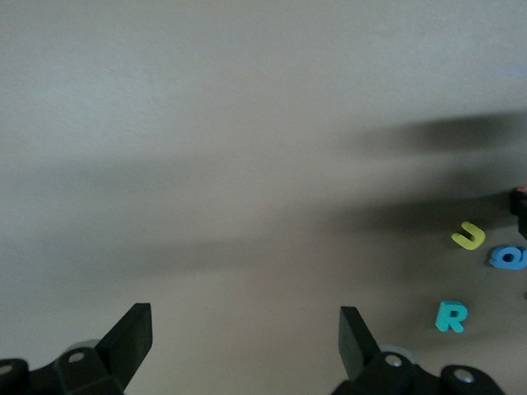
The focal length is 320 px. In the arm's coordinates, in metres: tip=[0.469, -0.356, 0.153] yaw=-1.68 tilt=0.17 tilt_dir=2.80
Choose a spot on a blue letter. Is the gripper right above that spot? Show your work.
Blue letter: at (508, 257)
Going straight down, the gripper lands at: (261, 222)
Gap right in the picture ≈ 0.249 m
Gap up in the picture ≈ -0.040 m
Picture right, in the arm's axes = (cos(yaw), sin(yaw)) = (cos(-1.68), sin(-1.68)) = (-0.109, -0.994)
Picture up, in the arm's axes = (-sin(yaw), cos(yaw)) = (0.994, -0.109)
Move = gap right × picture right + gap up × picture up = 0.249 × (-0.109, -0.994) + (-0.040) × (0.994, -0.109) = (-0.067, -0.243) m
New position = tip + move = (0.469, -0.356) + (-0.067, -0.243) = (0.402, -0.599) m
Length of the move = √((-0.067)² + (-0.243)²) = 0.252 m
Lined up (within 0.02 m)? 0.252 ≥ 0.02, so no
